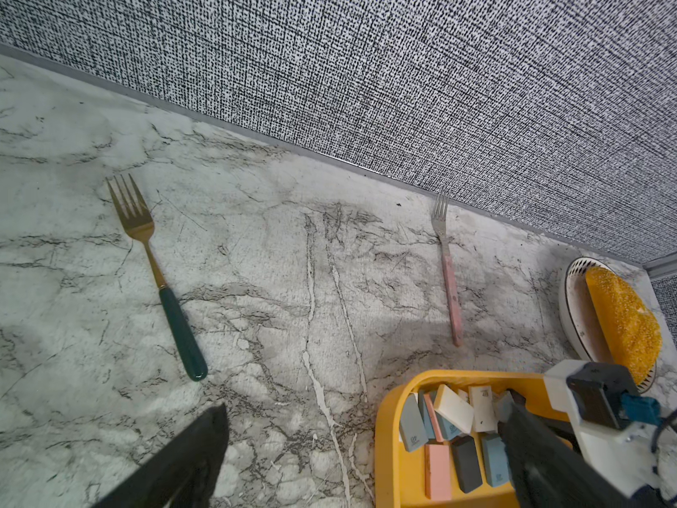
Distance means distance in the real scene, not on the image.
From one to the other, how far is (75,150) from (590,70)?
0.542 m

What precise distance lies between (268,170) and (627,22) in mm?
399

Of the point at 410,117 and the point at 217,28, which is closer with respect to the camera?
the point at 217,28

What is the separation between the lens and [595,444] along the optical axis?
18.3 cm

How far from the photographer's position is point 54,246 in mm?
258

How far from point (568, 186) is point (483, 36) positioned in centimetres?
29.2

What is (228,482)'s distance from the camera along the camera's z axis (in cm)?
23.2

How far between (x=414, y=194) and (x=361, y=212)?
0.100 metres

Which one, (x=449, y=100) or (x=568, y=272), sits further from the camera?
(x=568, y=272)

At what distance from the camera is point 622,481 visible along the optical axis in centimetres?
17.5

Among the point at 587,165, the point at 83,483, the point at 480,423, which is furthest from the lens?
the point at 587,165

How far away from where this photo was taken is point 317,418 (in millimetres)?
269

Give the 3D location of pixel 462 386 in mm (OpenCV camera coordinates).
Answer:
(138, 138, 302)

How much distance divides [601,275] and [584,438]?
1.122ft

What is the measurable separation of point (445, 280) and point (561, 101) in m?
0.250

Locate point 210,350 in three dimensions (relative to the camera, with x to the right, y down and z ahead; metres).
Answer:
(-0.113, 0.081, 0.263)

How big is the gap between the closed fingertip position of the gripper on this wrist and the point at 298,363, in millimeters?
200

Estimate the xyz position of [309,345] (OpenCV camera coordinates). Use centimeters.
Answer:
(-2.8, 8.8, 29.1)

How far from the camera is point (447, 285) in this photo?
36.9 centimetres

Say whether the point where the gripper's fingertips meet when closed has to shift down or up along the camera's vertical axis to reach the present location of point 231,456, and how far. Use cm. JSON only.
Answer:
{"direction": "down", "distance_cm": 10.5}

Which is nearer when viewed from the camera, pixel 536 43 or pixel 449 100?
pixel 536 43

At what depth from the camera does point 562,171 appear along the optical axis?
41.5cm

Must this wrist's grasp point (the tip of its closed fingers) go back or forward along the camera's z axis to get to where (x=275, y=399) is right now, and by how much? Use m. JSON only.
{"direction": "forward", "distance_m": 0.170}

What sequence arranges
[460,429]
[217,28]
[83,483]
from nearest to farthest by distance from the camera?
[83,483]
[460,429]
[217,28]

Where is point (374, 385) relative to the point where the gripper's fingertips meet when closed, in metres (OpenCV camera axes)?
(0.032, 0.080, 0.203)

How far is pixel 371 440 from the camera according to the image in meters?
0.277

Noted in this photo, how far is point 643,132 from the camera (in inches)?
13.88
